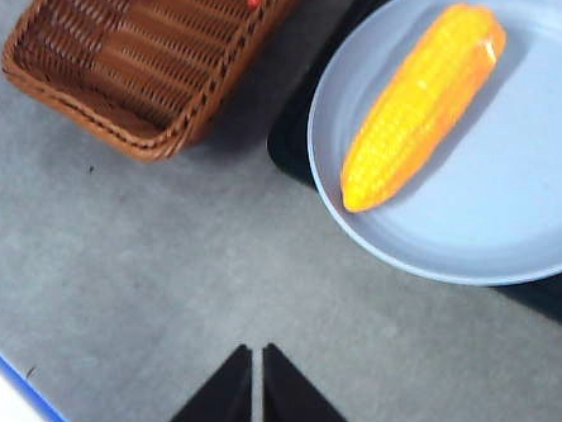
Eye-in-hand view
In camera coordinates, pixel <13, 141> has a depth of 48.4 centimeters.
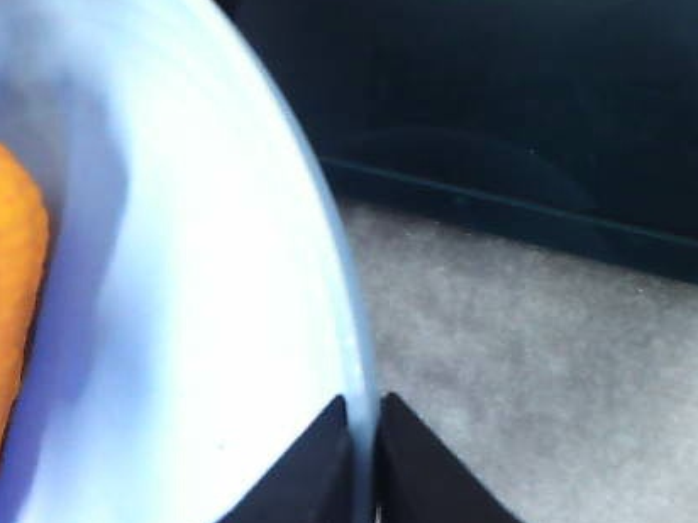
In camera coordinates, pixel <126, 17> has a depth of 14.1 centimeters.
